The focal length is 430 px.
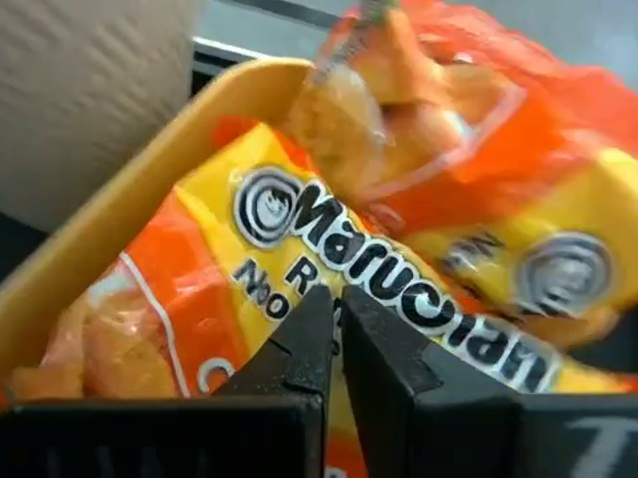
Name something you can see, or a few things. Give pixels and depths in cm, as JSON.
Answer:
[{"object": "top orange-yellow packet", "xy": [277, 245], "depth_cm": 11.6}]

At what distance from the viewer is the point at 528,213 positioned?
0.342ft

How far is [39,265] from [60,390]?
3.2 centimetres

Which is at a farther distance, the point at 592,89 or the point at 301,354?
the point at 592,89

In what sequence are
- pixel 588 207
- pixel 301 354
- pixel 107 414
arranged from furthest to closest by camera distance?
pixel 588 207 → pixel 301 354 → pixel 107 414

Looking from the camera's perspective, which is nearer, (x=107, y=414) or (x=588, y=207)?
(x=107, y=414)

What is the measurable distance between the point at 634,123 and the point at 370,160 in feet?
0.201

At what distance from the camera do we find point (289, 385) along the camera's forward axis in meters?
0.062

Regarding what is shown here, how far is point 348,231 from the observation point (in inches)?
4.49

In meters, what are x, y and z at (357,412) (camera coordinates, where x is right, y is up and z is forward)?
(0.008, -0.036, 0.090)

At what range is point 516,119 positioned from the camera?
102mm

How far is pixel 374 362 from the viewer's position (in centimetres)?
7.6

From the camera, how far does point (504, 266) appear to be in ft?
0.362

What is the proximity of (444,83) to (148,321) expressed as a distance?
0.094 metres

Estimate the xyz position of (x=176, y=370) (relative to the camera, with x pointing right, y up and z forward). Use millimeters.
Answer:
(-35, -33, 107)

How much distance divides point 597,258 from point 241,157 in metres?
0.091

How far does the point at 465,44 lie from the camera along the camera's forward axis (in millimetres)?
110

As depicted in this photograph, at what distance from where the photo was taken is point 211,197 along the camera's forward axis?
11.8cm
